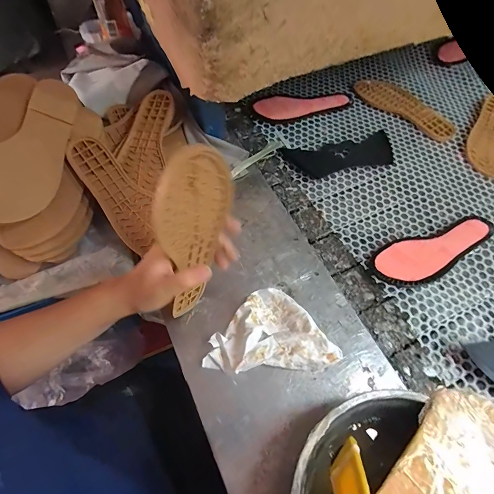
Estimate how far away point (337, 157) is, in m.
0.59
